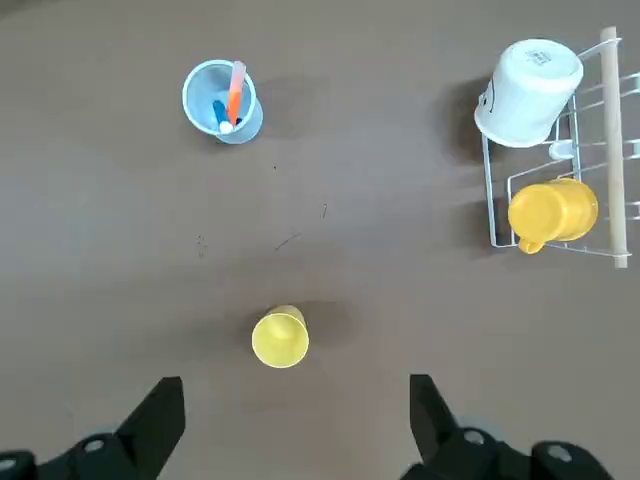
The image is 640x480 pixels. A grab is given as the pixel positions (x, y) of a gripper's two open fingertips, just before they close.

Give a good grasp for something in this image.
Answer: [[556, 249], [557, 173]]

